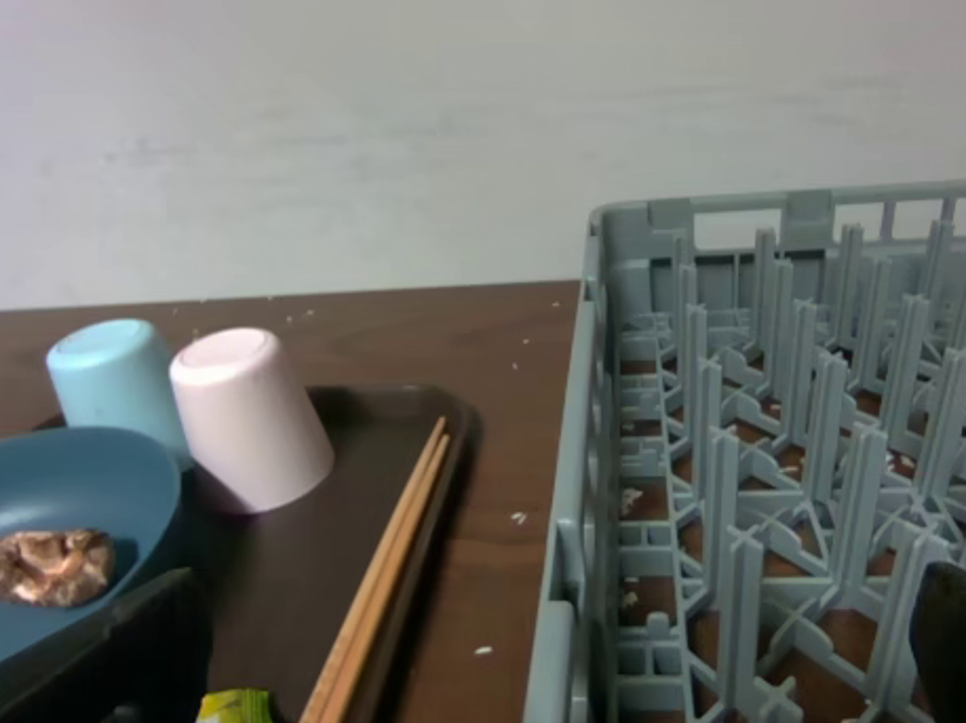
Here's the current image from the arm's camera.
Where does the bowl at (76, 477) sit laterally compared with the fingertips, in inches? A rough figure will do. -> Estimate: 11 in to the left.
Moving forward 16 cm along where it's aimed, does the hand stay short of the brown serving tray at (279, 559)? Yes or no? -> yes
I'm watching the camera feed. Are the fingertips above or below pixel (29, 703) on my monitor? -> In the photo, the fingertips are above pixel (29, 703).
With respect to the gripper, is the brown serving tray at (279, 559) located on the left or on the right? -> Hmm, left.
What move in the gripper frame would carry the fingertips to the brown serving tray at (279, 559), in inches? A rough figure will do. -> Move the gripper 6 in to the left, 6 in down and 8 in forward.
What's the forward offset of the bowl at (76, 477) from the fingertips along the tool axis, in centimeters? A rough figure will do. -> Approximately 24 cm.
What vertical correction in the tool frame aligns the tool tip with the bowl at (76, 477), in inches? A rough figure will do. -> The gripper's vertical error to the bowl at (76, 477), expressed in its own frame, is 5 in down.
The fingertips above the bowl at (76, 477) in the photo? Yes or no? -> No.
